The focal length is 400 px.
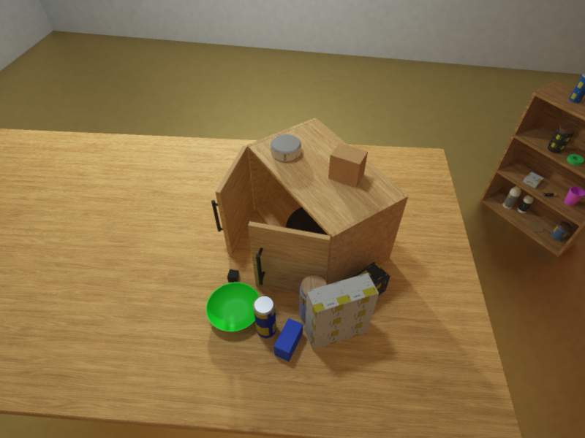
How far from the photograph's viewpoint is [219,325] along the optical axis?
1.063 metres

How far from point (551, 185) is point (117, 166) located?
7.577 feet

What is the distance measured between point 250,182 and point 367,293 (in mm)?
537

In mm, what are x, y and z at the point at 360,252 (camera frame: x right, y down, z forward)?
(181, 91, 1080)

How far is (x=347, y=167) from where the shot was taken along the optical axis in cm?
101.0

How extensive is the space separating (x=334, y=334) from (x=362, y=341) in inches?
3.66

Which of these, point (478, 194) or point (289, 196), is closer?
point (289, 196)

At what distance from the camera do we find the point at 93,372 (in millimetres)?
1001

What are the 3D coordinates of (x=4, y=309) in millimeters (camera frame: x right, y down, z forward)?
(-799, 253, 1117)

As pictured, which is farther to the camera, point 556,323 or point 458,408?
point 556,323

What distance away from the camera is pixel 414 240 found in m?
1.275

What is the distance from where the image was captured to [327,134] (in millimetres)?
1195

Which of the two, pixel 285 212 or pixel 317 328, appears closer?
pixel 317 328

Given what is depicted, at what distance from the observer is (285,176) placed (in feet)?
3.527

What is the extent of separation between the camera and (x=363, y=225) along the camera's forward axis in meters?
0.990

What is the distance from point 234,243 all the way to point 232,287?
155mm

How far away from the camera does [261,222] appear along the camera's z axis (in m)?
1.328
